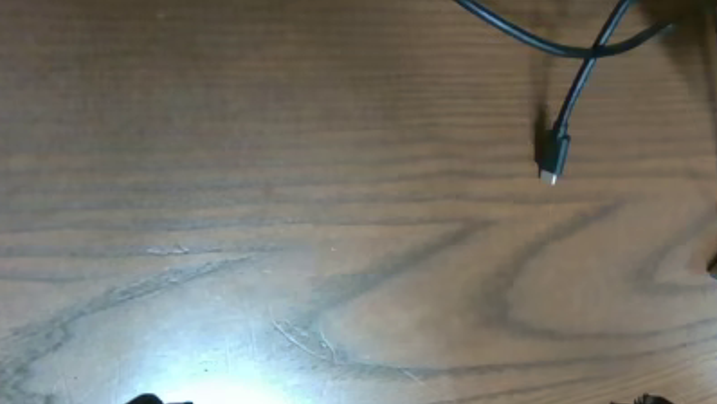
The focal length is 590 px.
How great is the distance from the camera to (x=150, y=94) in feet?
0.76

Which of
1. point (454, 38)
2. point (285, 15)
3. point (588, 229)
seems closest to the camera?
point (285, 15)

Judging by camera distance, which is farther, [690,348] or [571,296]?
[690,348]

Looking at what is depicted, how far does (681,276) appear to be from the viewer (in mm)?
321

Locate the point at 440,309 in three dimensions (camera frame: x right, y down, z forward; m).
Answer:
(0.040, 0.051, 0.276)

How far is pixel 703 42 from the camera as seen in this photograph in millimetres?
310

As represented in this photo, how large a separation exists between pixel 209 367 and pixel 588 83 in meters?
0.22

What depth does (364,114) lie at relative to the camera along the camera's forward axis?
25.8 cm

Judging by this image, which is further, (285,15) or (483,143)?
(483,143)

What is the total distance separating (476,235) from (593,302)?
0.08 metres

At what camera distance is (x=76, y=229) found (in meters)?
0.23

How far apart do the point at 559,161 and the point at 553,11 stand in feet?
0.24

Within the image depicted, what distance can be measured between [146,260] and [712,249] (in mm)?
304

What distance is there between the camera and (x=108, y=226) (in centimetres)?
23.1

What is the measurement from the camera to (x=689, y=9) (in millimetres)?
305

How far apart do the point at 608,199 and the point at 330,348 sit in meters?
0.16

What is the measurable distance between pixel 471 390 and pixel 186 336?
0.14 m

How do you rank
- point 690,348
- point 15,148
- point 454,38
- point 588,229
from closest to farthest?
1. point 15,148
2. point 454,38
3. point 588,229
4. point 690,348

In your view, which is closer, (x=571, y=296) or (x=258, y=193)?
(x=258, y=193)

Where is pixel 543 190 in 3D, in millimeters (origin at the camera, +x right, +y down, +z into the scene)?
(93, -6, 288)

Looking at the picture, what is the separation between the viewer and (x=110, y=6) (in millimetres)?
226

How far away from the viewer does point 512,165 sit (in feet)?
0.92

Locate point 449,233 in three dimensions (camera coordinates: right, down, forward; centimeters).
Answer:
(4.3, 1.5, 27.5)
